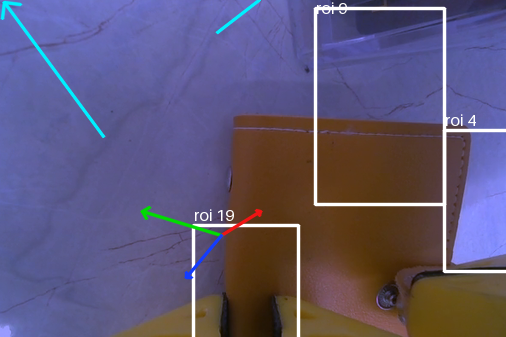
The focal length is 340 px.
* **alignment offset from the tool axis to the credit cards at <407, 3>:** 4.0 centimetres to the right / 7.8 centimetres up.
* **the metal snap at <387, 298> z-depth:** 9.8 centimetres.
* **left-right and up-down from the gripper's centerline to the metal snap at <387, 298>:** 4.0 centimetres to the right / 0.0 centimetres up.
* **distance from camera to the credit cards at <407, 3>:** 8.6 centimetres.
